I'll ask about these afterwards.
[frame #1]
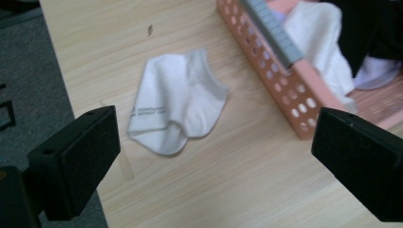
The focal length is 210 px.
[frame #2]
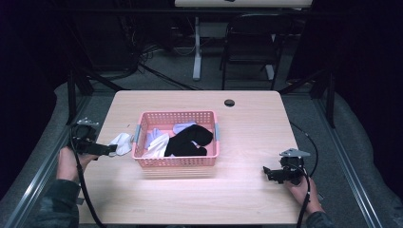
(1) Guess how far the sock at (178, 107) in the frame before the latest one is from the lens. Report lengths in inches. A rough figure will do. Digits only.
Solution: 9
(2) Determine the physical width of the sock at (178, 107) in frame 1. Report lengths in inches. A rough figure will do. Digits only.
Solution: 4
